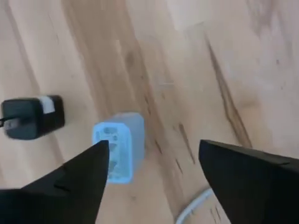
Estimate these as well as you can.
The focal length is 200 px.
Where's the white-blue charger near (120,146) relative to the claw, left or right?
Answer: Easy: left.
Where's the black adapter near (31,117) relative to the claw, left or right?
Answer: Easy: left.
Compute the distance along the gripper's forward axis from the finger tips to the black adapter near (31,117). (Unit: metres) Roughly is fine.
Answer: It's 0.04 metres.
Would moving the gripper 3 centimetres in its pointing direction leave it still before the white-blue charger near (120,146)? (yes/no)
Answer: no
